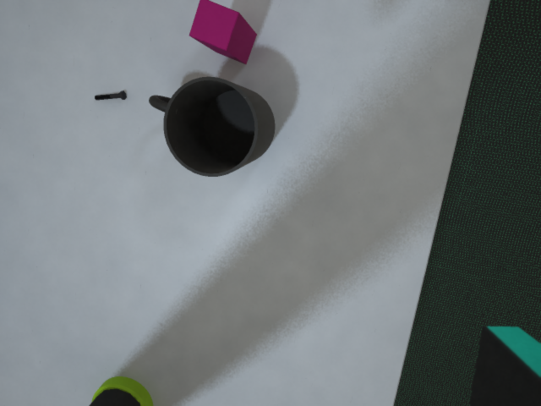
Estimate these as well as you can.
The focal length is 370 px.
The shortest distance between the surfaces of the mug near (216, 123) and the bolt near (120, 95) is 7.5 cm.
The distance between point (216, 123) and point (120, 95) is 12.3 cm.
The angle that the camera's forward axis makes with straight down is 15°.
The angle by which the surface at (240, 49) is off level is 90°.
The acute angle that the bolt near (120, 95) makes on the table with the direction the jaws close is 6°.
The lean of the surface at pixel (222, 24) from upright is 90°.
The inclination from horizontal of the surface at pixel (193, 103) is 90°.
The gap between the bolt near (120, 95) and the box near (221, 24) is 12.4 cm.
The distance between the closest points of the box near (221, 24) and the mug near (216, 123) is 2.6 cm.
